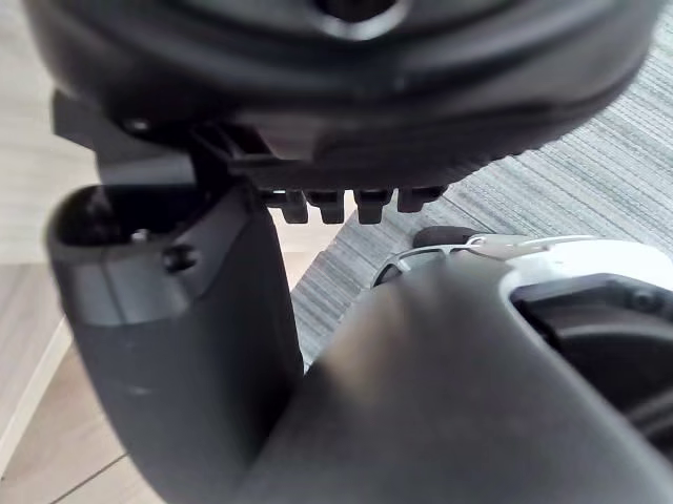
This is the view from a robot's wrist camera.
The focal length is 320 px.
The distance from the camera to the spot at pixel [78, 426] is 47 centimetres.
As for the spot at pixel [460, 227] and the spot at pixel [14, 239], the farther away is the spot at pixel [460, 227].
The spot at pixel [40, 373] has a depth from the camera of 24 centimetres.
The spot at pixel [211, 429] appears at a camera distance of 6 centimetres.
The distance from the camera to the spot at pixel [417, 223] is 59 centimetres.
